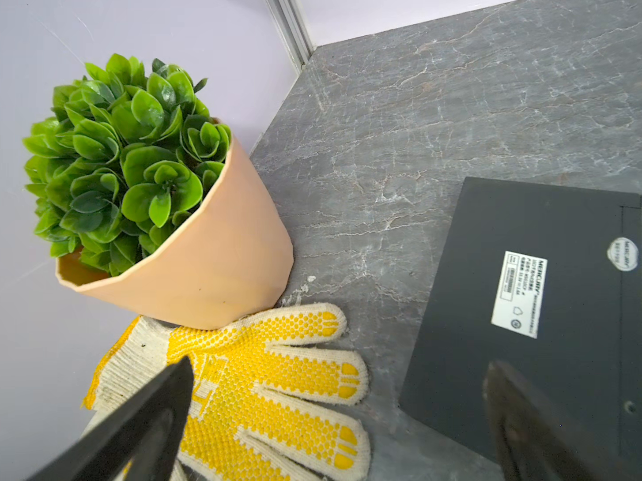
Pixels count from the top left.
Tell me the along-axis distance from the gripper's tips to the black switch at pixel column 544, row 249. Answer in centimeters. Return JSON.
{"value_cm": 8.9}
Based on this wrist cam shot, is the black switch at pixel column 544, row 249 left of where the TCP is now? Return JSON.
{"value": false}
